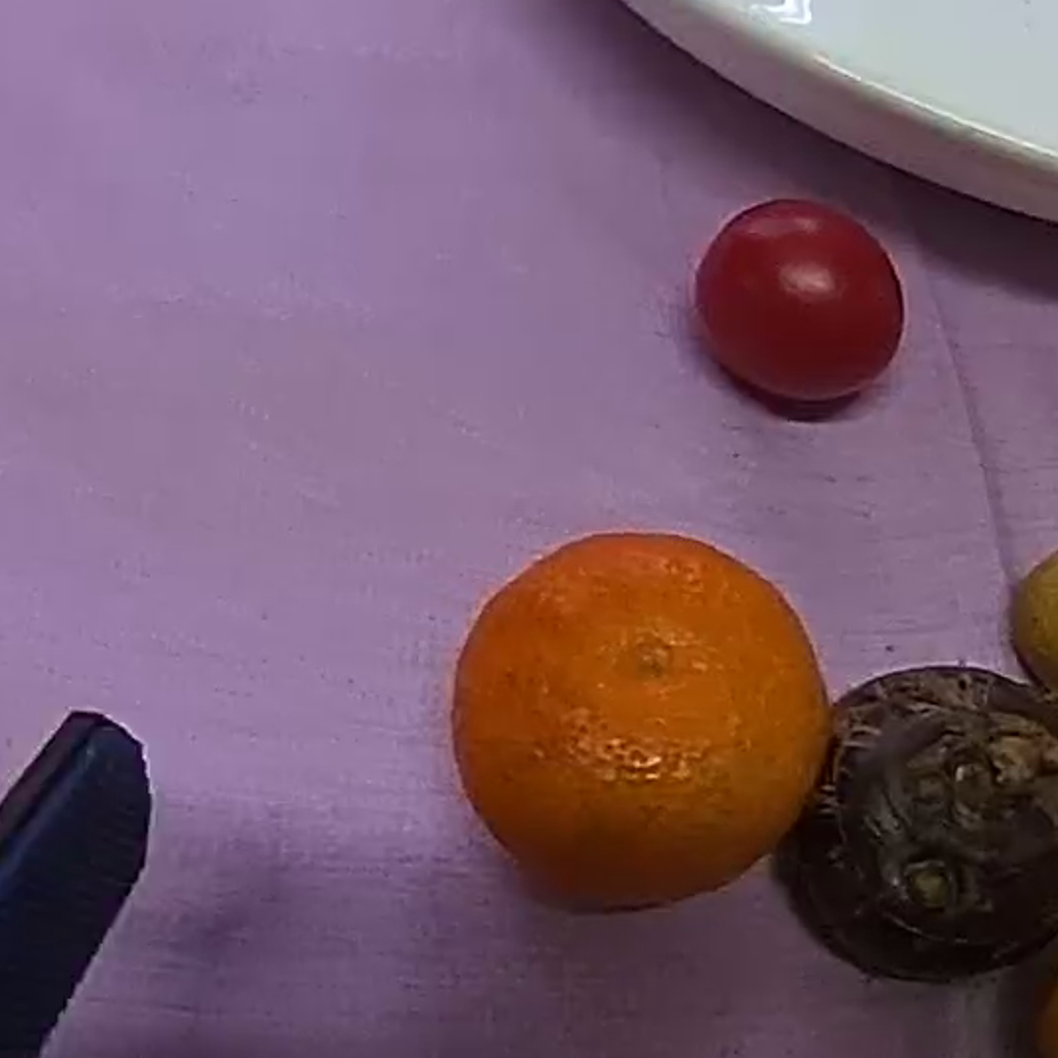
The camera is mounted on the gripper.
1. If you covered the half of the photo that doesn't show the red tomato located at [798, 295], which half would stay visible, left or right?
A) left
B) right
B
2. To get the red tomato located at [798, 295] centred in the shot as soon as possible, should the camera turn right or left?
A) right
B) left
A
